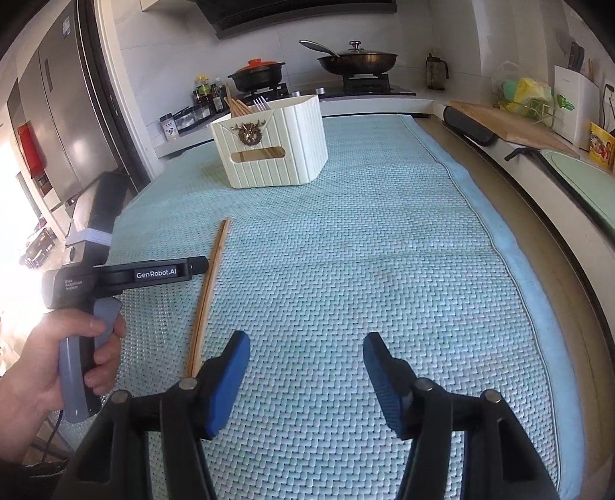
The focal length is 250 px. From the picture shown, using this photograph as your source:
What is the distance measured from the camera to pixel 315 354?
168 millimetres

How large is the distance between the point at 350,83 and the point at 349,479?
3.418ft

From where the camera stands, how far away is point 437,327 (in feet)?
0.54

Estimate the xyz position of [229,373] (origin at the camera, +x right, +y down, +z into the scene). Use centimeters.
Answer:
(-3.0, 4.6, 8.1)

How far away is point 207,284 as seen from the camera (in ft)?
0.77

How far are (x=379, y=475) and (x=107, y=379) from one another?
0.22m

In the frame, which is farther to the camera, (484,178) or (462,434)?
(484,178)

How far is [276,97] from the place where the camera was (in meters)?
0.86

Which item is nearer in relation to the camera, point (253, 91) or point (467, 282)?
point (467, 282)

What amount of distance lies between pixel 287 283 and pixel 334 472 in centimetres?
16.3

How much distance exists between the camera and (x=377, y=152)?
0.43 m

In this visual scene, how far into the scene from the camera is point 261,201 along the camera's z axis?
1.166 ft

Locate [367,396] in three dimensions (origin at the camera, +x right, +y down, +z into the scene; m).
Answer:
(0.040, 0.095, 0.137)

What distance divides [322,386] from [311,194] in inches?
10.10

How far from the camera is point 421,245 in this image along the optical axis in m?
0.23

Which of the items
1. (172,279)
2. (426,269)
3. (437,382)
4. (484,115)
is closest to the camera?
(437,382)

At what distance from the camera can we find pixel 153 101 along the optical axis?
739 millimetres
